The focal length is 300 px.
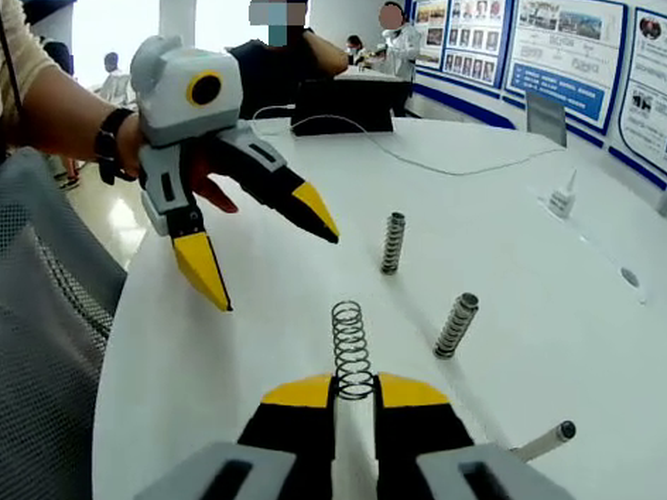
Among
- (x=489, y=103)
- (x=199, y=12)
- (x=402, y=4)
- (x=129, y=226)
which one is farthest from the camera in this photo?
(x=402, y=4)

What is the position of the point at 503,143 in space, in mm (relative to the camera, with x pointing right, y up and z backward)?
(463, 290, -682)

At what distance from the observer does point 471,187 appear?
42.7 cm

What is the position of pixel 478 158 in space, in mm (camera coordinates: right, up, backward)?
(297, 187, -542)

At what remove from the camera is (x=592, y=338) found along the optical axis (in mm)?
193

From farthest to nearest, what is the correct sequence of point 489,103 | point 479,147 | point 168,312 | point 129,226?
point 489,103
point 129,226
point 479,147
point 168,312

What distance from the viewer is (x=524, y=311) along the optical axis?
0.228m

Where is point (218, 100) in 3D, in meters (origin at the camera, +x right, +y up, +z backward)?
(-0.085, 0.106, -0.185)

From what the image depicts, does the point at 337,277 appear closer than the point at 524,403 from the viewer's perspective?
No

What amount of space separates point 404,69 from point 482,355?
2500 mm

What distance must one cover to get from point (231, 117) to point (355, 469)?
0.839 ft

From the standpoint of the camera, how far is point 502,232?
329 mm

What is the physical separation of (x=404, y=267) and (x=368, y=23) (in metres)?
4.849

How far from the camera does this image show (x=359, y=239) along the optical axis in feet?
1.002

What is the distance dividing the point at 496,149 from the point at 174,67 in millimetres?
709

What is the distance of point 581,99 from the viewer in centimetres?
140.5

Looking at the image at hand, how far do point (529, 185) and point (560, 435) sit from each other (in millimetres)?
493

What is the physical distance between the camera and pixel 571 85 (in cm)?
144.9

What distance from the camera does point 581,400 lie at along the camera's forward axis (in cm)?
14.9

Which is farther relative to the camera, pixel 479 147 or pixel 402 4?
pixel 402 4

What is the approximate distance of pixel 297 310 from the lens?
0.229 m

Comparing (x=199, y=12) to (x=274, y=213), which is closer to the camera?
(x=274, y=213)

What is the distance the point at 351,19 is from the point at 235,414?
4933 mm
